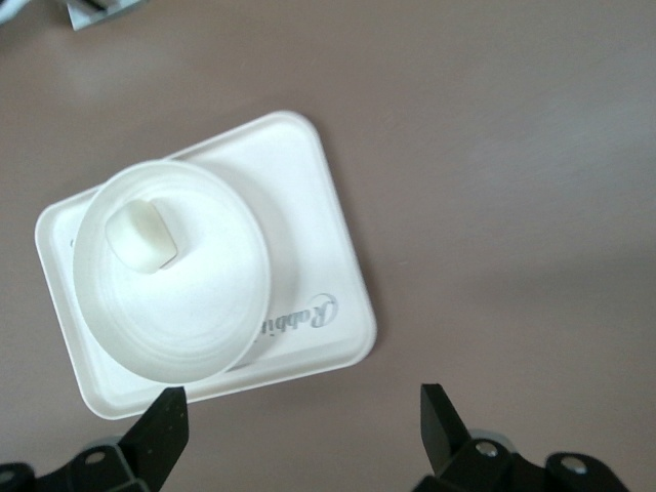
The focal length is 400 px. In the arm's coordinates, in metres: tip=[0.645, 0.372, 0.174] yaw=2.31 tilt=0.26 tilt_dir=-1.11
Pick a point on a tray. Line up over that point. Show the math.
Tray: at (333, 308)
Spot straight below the gripper: (367, 310)
Error right in the image ~ -0.028 m
Error up in the image ~ 0.002 m
Image right, in the arm's axes = (cos(yaw), sin(yaw)) = (cos(2.31), sin(2.31)) = (-0.674, 0.739)
Image up, in the arm's axes = (-sin(yaw), cos(yaw)) = (-0.739, -0.674)
Move = error right * image right + error up * image up = -0.028 * (-0.674, 0.739) + 0.002 * (-0.739, -0.674) = (0.017, -0.022) m
Target = tip + move = (0.645, 0.372) + (0.017, -0.022) = (0.662, 0.350) m
Distance to move = sqrt(0.017**2 + (-0.022)**2) = 0.028 m
Already lined up (within 0.02 m)? 0.028 >= 0.02, so no
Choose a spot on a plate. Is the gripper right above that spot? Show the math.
Plate: at (196, 308)
Spot straight below the gripper: (367, 310)
Error right in the image ~ -0.158 m
Error up in the image ~ -0.004 m
Image right, in the arm's axes = (cos(yaw), sin(yaw)) = (cos(2.31), sin(2.31)) = (-0.674, 0.739)
Image up, in the arm's axes = (-sin(yaw), cos(yaw)) = (-0.739, -0.674)
Move = error right * image right + error up * image up = -0.158 * (-0.674, 0.739) + (-0.004) * (-0.739, -0.674) = (0.109, -0.114) m
Target = tip + move = (0.645, 0.372) + (0.109, -0.114) = (0.754, 0.258) m
Distance to move = sqrt(0.109**2 + (-0.114)**2) = 0.158 m
Lined up (within 0.02 m)? 0.158 >= 0.02, so no
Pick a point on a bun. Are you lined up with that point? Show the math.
Bun: at (141, 236)
Spot straight below the gripper: (367, 310)
Error right in the image ~ -0.181 m
Error up in the image ~ 0.064 m
Image right, in the arm's axes = (cos(yaw), sin(yaw)) = (cos(2.31), sin(2.31)) = (-0.674, 0.739)
Image up, in the arm's axes = (-sin(yaw), cos(yaw)) = (-0.739, -0.674)
Move = error right * image right + error up * image up = -0.181 * (-0.674, 0.739) + 0.064 * (-0.739, -0.674) = (0.075, -0.177) m
Target = tip + move = (0.645, 0.372) + (0.075, -0.177) = (0.720, 0.195) m
Distance to move = sqrt(0.075**2 + (-0.177)**2) = 0.192 m
Lined up (within 0.02 m)? 0.192 >= 0.02, so no
